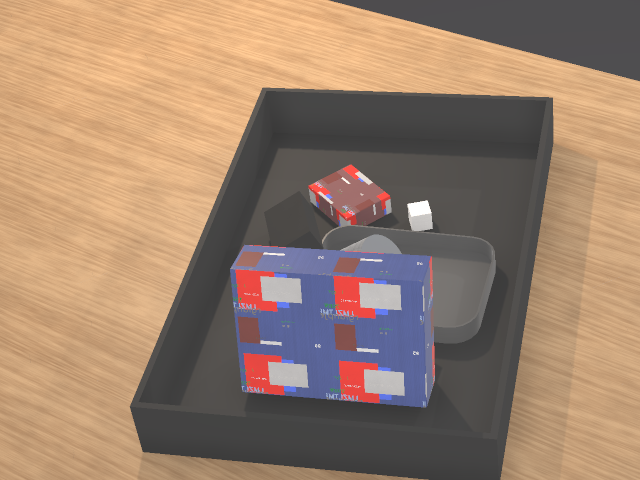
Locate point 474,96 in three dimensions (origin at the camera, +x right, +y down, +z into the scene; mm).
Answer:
(207, -192, 1943)

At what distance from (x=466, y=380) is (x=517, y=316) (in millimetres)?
97

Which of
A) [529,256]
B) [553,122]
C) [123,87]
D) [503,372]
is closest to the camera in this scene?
[503,372]

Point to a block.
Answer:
(293, 224)

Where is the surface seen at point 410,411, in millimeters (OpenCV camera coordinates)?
(101, 192, 1626)

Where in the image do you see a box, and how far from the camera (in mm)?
[335, 324], 1586 mm

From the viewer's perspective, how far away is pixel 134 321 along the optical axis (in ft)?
5.883

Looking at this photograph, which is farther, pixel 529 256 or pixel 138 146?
pixel 138 146

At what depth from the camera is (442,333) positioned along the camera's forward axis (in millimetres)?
1691

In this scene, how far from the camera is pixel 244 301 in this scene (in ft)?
5.250

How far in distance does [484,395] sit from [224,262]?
15.98 inches

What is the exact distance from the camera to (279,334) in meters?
1.610

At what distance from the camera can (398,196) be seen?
191.5cm

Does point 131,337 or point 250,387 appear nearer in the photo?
point 250,387

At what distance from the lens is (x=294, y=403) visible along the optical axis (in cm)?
165.5

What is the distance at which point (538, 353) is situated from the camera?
65.97 inches

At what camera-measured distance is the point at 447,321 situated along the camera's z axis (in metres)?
1.723

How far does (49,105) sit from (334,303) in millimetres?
781

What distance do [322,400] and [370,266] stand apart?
18.2 cm
